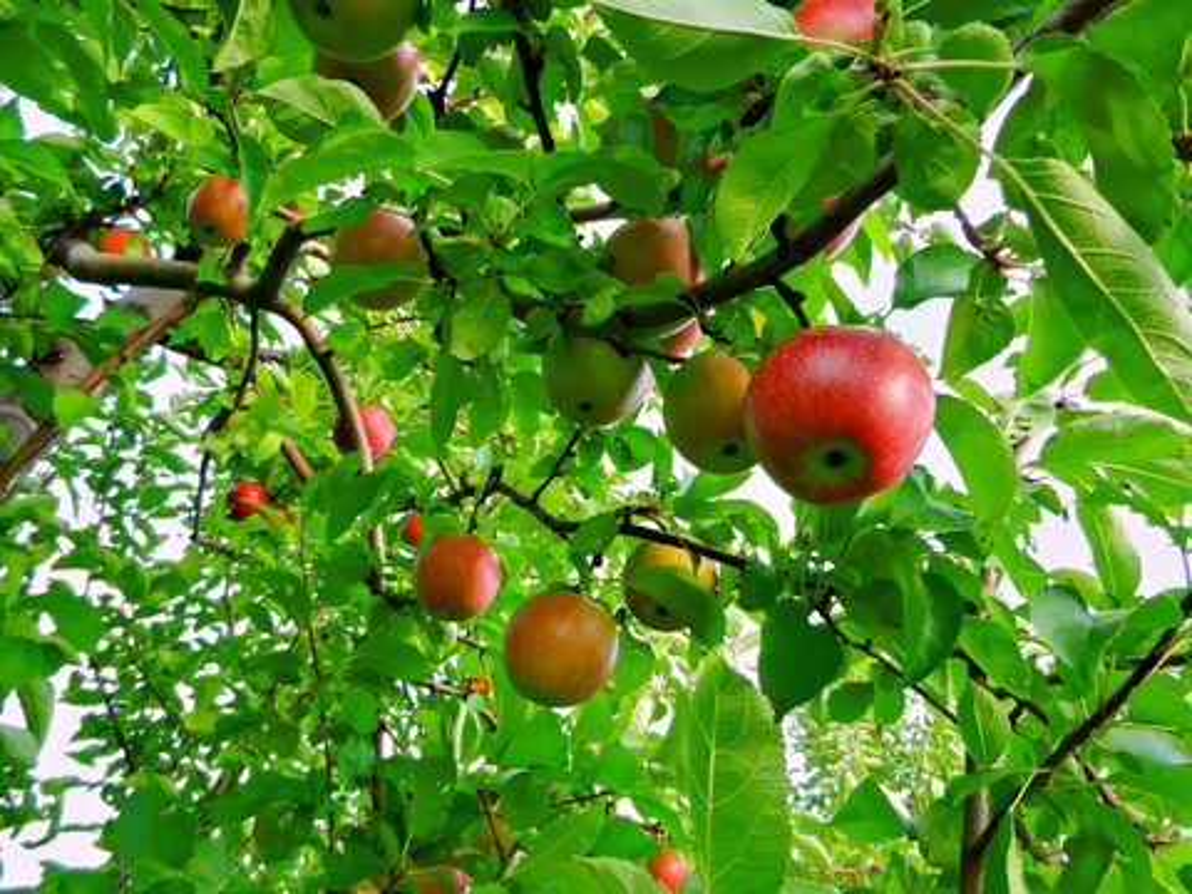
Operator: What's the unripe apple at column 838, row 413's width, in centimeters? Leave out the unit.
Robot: 7.2
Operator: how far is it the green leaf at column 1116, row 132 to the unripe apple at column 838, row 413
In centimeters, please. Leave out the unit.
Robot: 15.3
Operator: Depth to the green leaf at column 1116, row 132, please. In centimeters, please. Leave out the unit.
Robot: 42.2
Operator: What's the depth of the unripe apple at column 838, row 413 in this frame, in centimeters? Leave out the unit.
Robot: 52.5
